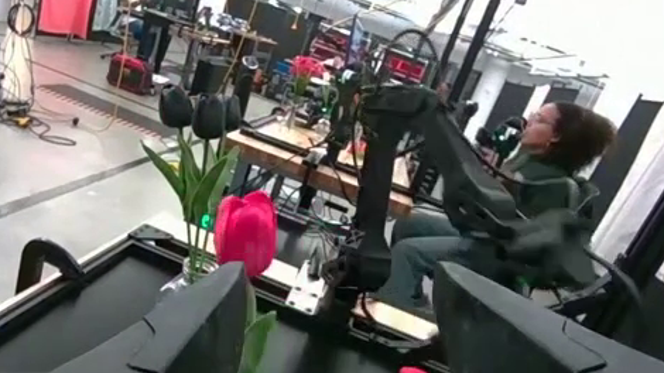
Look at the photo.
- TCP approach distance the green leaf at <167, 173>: 380 mm.
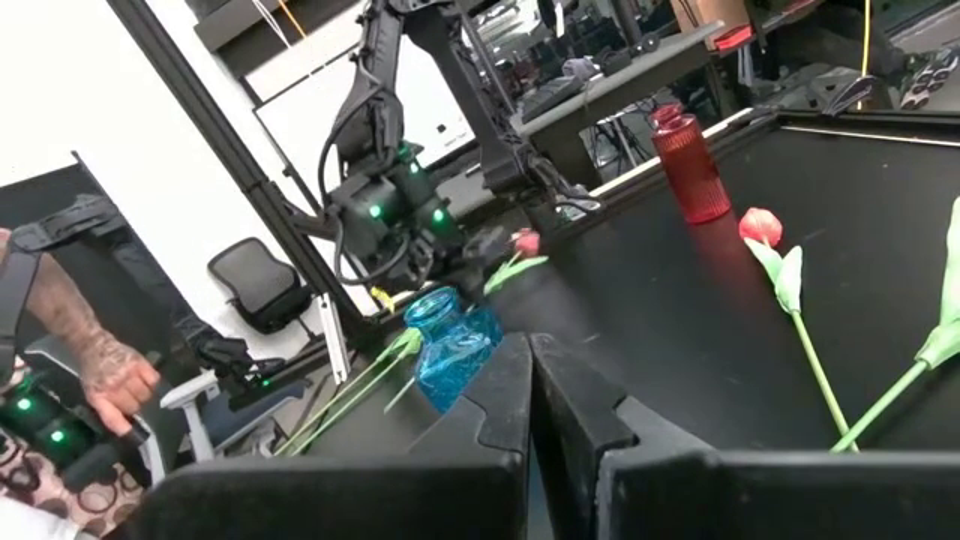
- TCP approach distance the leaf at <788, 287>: 243 mm.
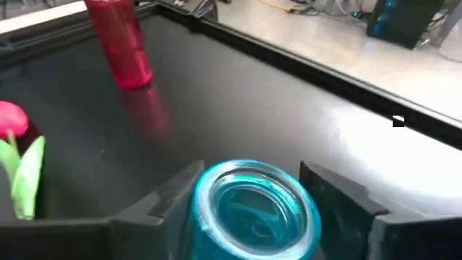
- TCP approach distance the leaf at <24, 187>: 81 mm.
